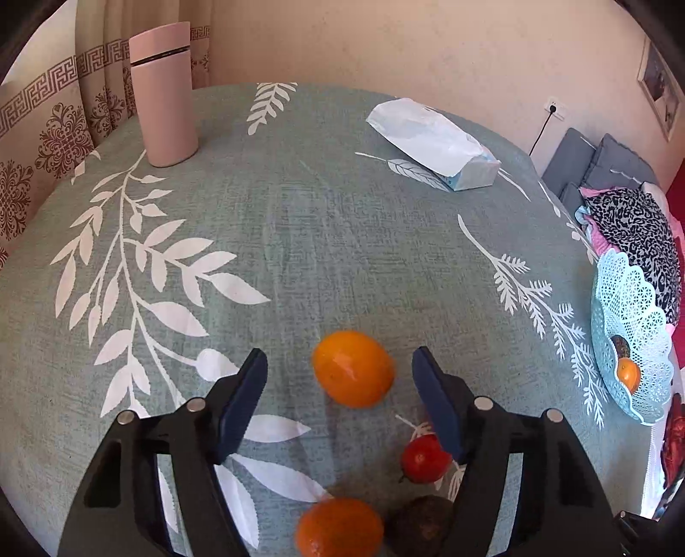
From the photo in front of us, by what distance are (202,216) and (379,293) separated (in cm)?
15.1

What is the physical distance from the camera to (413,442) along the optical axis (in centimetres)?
11.3

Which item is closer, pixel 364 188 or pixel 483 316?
pixel 483 316

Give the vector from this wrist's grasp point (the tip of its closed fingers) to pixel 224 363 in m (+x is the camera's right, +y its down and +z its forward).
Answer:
(-0.064, 0.009, 0.002)

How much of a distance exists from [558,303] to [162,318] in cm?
34.5

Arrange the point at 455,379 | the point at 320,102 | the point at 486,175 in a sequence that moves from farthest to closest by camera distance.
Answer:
the point at 320,102, the point at 486,175, the point at 455,379

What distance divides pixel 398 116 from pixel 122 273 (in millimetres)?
297

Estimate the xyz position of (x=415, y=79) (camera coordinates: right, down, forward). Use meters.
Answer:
(0.293, -0.788, 0.762)

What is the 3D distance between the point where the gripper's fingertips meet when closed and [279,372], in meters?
0.036

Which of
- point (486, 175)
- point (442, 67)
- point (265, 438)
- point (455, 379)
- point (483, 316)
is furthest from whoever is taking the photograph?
point (442, 67)

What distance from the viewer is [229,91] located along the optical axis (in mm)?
316

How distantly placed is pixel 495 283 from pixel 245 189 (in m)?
0.233

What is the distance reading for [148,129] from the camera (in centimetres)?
18.5

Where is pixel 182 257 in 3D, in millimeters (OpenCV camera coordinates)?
(-112, -19, 164)

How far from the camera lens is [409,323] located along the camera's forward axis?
167mm

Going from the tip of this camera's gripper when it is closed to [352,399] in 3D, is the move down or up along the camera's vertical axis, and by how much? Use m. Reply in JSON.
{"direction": "down", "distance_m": 0.020}

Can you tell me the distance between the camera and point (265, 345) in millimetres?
143

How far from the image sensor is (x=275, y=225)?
19.4cm

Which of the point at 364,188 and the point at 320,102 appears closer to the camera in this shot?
the point at 364,188

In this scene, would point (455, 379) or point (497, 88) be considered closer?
point (455, 379)

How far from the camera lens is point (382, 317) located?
16.6cm

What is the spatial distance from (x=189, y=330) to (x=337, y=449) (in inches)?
4.25

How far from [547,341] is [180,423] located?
0.259m

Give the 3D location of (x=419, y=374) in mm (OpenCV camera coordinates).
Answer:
(34, 39, 103)

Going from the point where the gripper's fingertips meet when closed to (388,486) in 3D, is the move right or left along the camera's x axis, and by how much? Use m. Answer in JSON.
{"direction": "right", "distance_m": 0.026}

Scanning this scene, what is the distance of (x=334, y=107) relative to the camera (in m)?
0.324

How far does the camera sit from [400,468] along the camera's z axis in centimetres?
11.4
